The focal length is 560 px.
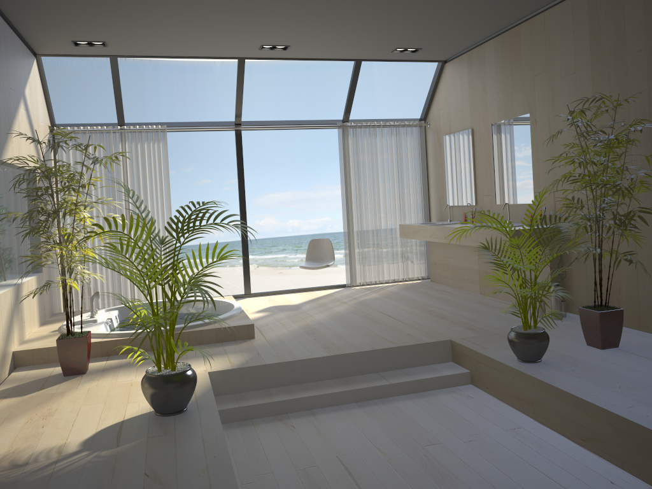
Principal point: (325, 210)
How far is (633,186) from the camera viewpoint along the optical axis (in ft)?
12.7

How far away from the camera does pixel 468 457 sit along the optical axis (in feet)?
9.63

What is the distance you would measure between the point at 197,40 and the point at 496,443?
14.4 ft

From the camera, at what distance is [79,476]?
2.40 m

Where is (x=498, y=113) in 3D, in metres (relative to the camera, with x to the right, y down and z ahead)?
(1.80, -1.02, 5.88)

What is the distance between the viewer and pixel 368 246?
7.19 m

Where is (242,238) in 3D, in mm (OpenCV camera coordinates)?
(-1015, 339, 6882)

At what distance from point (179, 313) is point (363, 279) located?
2.39 m

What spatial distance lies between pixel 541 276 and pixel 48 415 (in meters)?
4.09

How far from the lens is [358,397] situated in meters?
3.83

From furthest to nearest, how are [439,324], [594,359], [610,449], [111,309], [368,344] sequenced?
1. [111,309]
2. [439,324]
3. [368,344]
4. [594,359]
5. [610,449]

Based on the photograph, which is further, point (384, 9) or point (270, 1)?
point (384, 9)

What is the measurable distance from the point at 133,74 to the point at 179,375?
1471 cm

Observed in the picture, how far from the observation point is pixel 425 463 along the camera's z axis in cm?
290

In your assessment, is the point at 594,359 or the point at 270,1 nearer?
the point at 594,359

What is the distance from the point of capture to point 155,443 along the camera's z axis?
106 inches

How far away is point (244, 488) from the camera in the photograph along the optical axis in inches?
108

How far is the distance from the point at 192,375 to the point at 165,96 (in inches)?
574

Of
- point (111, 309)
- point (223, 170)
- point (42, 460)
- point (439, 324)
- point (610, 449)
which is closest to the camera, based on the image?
point (42, 460)

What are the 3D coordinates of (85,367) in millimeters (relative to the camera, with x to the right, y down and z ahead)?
(-1681, 1094, 3941)

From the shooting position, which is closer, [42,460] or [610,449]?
[42,460]

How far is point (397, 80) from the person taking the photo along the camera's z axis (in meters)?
17.4

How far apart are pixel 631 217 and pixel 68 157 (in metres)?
5.52
